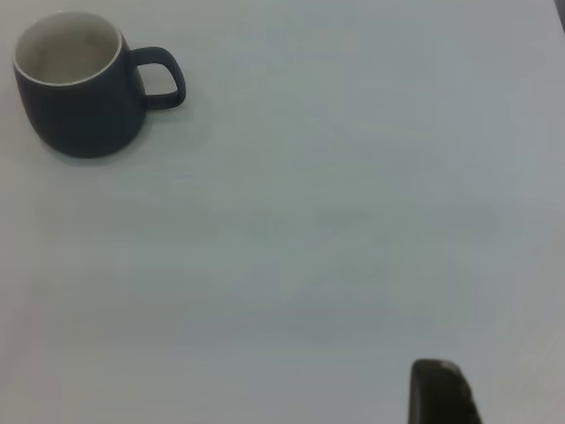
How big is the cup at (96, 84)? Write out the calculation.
Real size ≈ 11.0 cm
Edges: (46, 18), (135, 135)
Size in pixels = √((135 - 46)² + (135 - 18)²) = 147 px
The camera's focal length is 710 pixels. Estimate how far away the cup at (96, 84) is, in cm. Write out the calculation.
Depth = focal length · real size / size in pixels = 710 · 11.0 / 147 = 53.1 cm
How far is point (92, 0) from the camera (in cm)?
67.4
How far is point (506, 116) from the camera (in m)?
0.601
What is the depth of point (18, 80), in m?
0.524
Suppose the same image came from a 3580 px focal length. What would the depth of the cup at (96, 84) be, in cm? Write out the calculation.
Depth = focal length · real size / size in pixels = 3580 · 11.0 / 147 = 267.9 cm
